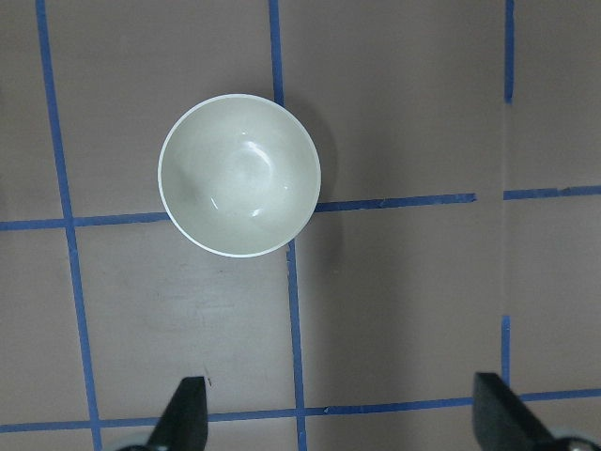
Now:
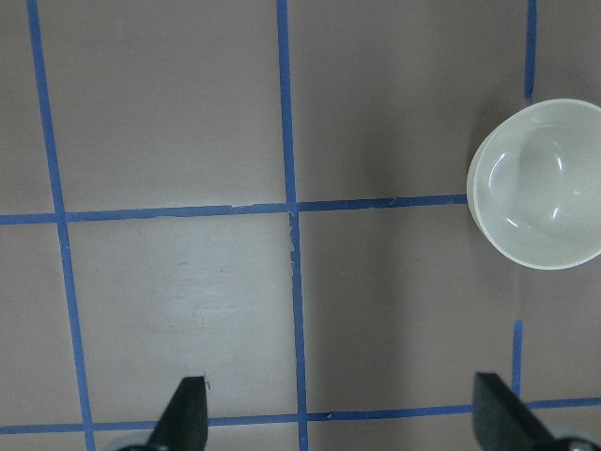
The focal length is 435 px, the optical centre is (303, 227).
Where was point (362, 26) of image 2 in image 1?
[350, 38]
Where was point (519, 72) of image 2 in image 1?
[500, 78]
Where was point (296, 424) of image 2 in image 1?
[294, 418]
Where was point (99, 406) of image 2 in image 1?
[105, 403]
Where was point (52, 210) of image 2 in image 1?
[60, 216]
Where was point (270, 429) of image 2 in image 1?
[270, 424]
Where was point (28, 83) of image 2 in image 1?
[38, 96]
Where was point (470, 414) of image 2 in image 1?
[464, 408]
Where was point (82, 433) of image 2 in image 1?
[89, 430]
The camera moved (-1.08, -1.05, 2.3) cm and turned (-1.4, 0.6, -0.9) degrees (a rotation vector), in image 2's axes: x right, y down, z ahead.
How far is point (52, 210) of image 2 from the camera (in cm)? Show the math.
In image 1: (60, 216)
Lens distortion: small
Corrected for the turn = (60, 216) rotated by (1.4, -0.6, 0.9) degrees = (54, 201)
Parallax in y = 201 − 210 = -9 px, too small to triangulate
Depth ≈ 44.8 cm
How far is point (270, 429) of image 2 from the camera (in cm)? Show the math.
In image 1: (270, 424)
Lens distortion: small
Corrected for the turn = (270, 424) rotated by (1.4, -0.6, 0.9) degrees = (263, 411)
Parallax in y = 411 − 429 = -18 px
Pixels from centre = 411 − 227 = 184 px
Depth = (focal length × move down − pixels from centre × move ahead) ÷ parallax = (435 × (-1.05) − 184 × 2.3) ÷ (-18) = (-456.75 − 423.2) ÷ (-18) = -879.95 ÷ (-18) = 48.9 cm
